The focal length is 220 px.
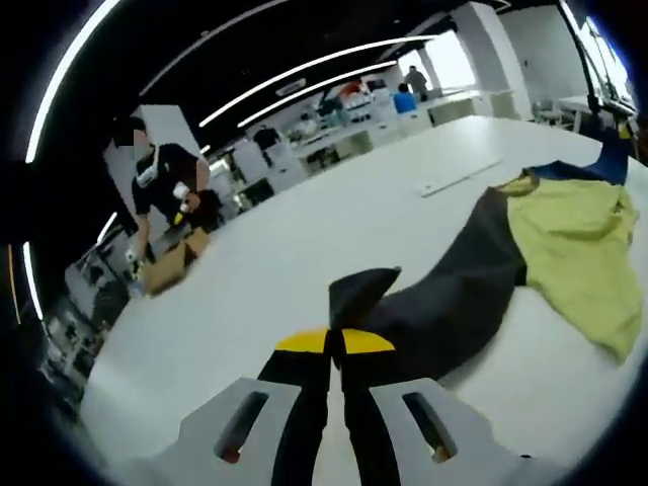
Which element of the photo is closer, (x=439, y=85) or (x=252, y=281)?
(x=252, y=281)

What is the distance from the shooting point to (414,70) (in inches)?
134.25

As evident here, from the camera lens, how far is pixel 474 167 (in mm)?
410

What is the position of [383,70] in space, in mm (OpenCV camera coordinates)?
(1481, -4999, 4808)

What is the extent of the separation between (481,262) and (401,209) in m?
0.21

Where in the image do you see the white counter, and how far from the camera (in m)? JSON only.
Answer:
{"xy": [273, 273], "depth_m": 0.407}

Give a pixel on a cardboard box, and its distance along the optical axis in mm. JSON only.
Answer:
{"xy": [167, 268], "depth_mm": 655}

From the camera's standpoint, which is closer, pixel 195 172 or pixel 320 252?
pixel 320 252

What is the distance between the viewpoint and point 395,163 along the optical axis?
2.099 feet

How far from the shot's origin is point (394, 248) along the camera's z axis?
31.7 centimetres

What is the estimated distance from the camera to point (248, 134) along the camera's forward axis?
543.8 centimetres

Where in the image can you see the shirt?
[572, 243]

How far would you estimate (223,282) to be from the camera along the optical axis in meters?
0.47

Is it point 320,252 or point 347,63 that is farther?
point 347,63

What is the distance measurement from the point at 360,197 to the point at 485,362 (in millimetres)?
454

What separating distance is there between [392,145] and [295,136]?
16.208 feet

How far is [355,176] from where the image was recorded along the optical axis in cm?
68.8

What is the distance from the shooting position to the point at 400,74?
189.40 inches

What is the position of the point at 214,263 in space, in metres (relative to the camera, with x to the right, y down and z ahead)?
(-0.382, 0.079, 0.614)

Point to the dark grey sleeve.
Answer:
[446,304]

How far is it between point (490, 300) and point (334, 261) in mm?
246
